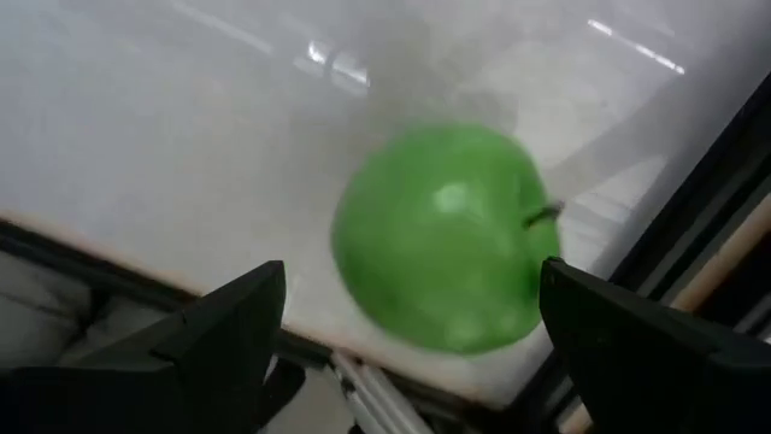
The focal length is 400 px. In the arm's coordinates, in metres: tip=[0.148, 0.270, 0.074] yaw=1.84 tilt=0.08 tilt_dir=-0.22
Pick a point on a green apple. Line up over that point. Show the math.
Green apple: at (440, 235)
Going straight down, the gripper lands at: (421, 277)
Offset right in the image ≈ 0.005 m
Offset up in the image ≈ 0.011 m
Image right, in the arm's axes = (cos(yaw), sin(yaw)) = (cos(1.84), sin(1.84)) = (-0.266, 0.964)
Image up, in the arm's axes = (-sin(yaw), cos(yaw)) = (-0.964, -0.266)
Move = offset right × image right + offset up × image up = 0.005 × (-0.266, 0.964) + 0.011 × (-0.964, -0.266) = (-0.012, 0.002) m
Target = tip + move = (0.148, 0.270) + (-0.012, 0.002) = (0.136, 0.272) m
Distance to move = √((-0.012)² + 0.002²) = 0.012 m
Lined up before moving (within 0.02 m)? 0.012 < 0.02, so yes
